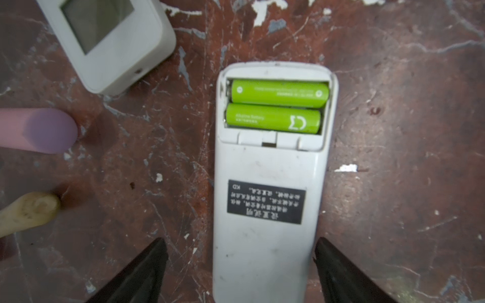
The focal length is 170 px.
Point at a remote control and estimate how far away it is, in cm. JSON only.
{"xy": [270, 168], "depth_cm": 8.0}
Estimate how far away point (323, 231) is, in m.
0.100
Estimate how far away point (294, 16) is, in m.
0.082
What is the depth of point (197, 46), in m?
0.092
